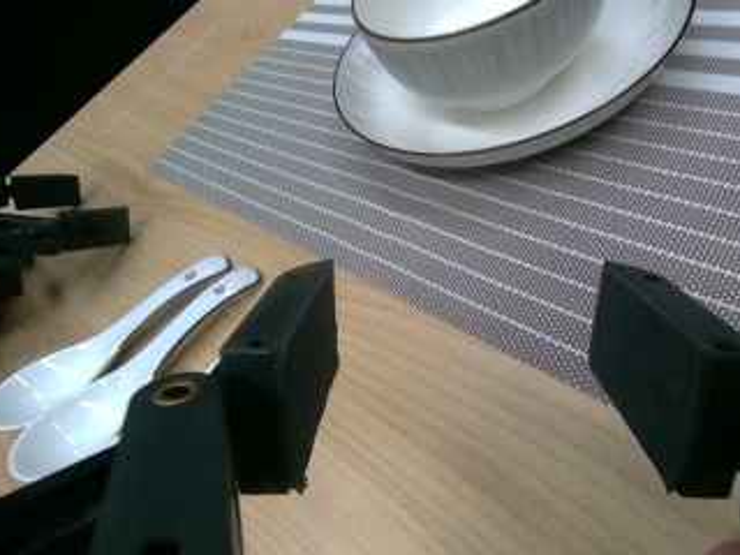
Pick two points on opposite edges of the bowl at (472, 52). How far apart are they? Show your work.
Actual span: about 8.5 cm
Edges: (375, 55), (574, 55)
Span in the image = 574 - 375 = 199 px
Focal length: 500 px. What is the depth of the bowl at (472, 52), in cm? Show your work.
Depth = focal length * actual span / span in the image = 500 * 8.5 / 199 = 21.4 cm
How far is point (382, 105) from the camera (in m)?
0.29
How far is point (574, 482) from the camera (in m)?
0.16
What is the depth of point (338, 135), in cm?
30.6
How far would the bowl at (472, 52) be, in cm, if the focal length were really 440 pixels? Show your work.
Depth = focal length * actual span / span in the image = 440 * 8.5 / 199 = 18.8 cm
